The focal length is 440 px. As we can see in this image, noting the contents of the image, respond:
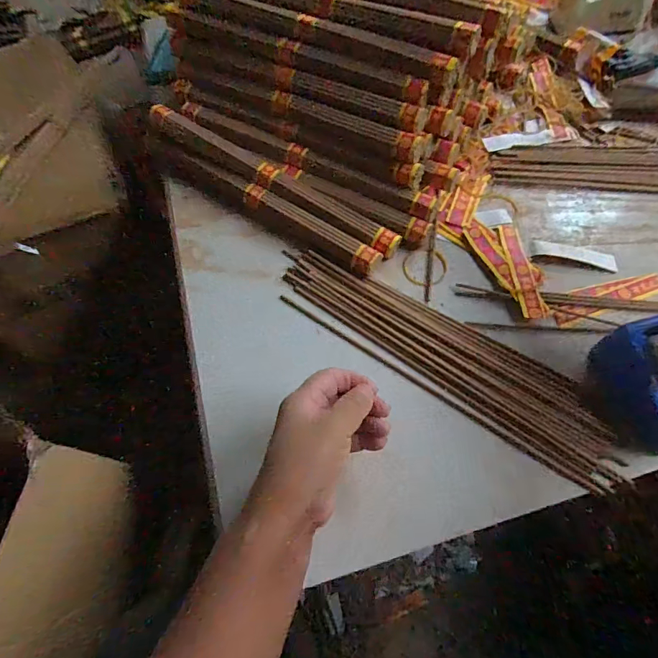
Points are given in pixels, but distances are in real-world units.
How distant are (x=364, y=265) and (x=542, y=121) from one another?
1.003 feet

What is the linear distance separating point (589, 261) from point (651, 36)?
1.344 feet

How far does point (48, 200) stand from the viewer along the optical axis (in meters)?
0.550

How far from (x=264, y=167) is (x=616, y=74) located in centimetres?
44.5

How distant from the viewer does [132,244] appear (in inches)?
24.78

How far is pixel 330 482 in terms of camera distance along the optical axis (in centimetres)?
27.5

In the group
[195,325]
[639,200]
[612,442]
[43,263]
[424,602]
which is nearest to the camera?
[612,442]

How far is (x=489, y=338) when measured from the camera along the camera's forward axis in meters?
0.401

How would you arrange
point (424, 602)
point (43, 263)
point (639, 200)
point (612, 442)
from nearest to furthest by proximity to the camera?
1. point (612, 442)
2. point (639, 200)
3. point (43, 263)
4. point (424, 602)

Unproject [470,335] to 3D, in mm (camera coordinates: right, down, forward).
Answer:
(130, 6, 404)

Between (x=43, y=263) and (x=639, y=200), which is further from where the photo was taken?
(x=43, y=263)

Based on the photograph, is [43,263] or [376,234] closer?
[376,234]

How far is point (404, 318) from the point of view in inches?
16.39

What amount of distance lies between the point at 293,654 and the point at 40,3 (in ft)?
6.126

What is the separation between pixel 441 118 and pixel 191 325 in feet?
1.041

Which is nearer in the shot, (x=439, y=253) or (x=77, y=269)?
(x=439, y=253)

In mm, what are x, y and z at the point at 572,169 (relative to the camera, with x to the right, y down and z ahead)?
(273, -179, 488)

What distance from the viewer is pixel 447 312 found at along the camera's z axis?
418 mm

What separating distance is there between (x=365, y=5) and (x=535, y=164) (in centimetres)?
24.8

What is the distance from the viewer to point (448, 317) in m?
0.415

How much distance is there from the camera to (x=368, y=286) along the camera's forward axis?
1.418 feet

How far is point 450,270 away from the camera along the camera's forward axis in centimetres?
43.7

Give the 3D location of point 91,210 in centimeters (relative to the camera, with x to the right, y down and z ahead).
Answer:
(-31.5, -15.9, 58.7)
